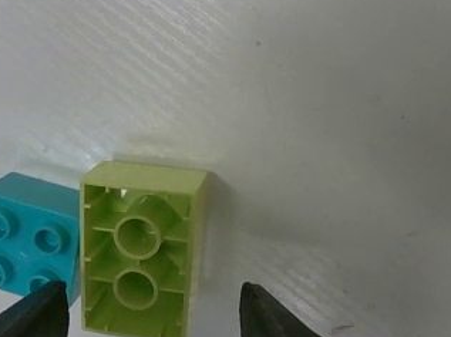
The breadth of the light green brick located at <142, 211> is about 3.2 cm.
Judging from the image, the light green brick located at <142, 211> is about 4.9 cm long.
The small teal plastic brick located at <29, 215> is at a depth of 15.8 cm.
